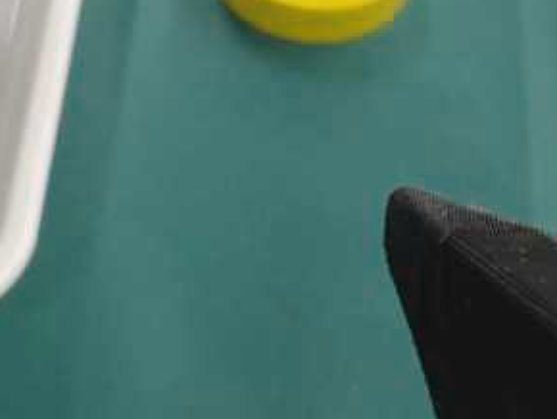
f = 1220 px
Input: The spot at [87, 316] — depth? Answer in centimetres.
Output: Around 37.1 centimetres.
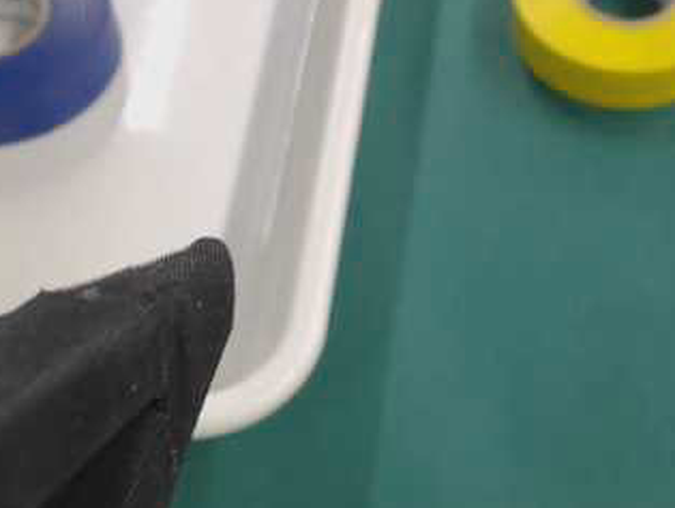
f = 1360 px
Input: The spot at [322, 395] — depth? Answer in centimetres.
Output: Around 38.0 centimetres.
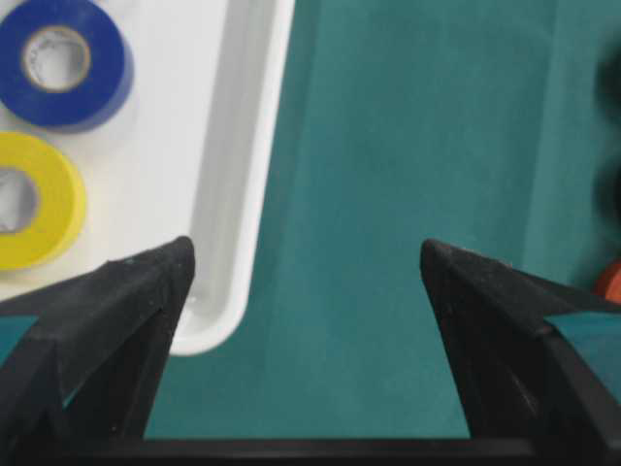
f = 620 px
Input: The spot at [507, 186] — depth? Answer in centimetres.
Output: Around 36.2 centimetres.
